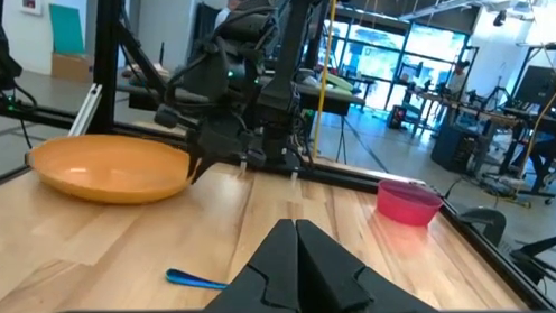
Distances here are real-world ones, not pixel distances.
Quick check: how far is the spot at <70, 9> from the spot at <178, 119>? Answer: That's roughly 5.18 meters.
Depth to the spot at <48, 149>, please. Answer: It's about 0.54 meters away.
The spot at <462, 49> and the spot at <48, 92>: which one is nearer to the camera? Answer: The spot at <48, 92> sits closer.
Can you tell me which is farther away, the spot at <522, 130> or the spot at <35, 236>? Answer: Farther: the spot at <522, 130>
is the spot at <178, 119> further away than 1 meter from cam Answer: No.
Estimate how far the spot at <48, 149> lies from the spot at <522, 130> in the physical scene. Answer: Close to 4.78 meters.
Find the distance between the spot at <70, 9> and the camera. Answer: It's 4.66 meters away.
